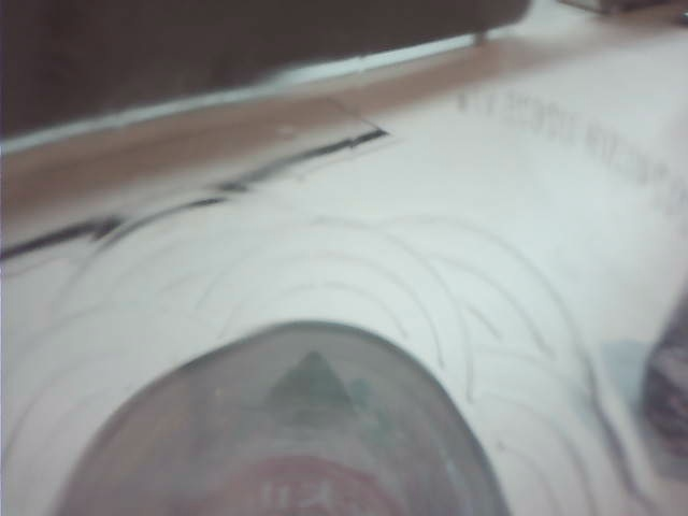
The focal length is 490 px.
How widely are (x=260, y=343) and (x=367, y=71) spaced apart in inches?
17.53

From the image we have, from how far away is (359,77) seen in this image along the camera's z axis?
0.585 metres

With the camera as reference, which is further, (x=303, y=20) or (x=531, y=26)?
(x=531, y=26)

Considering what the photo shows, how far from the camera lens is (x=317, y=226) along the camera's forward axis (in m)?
0.352

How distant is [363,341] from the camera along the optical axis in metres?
0.266

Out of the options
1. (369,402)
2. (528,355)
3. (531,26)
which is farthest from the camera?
(531,26)

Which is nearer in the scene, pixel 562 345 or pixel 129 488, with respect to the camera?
pixel 129 488

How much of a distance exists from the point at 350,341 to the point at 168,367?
0.094 metres

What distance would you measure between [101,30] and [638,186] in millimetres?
462

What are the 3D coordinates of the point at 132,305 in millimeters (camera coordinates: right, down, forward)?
(-127, 27, 282)

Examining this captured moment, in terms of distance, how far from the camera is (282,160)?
422mm

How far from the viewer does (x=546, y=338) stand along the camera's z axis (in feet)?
0.925

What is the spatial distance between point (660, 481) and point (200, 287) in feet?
0.840

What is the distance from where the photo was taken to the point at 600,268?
0.333m

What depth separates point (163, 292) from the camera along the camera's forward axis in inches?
11.45

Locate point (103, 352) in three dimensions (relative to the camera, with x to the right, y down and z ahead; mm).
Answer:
(-128, 48, 251)

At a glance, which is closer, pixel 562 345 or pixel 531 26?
pixel 562 345

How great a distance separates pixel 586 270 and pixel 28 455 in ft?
1.079

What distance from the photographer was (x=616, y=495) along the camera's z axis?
212 millimetres

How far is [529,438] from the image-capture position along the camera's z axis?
0.760 feet

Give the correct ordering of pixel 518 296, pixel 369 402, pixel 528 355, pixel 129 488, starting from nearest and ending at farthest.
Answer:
pixel 129 488
pixel 369 402
pixel 528 355
pixel 518 296

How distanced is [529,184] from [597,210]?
0.057m

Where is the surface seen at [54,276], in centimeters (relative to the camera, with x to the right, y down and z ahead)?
(-18.1, 1.1, 29.6)
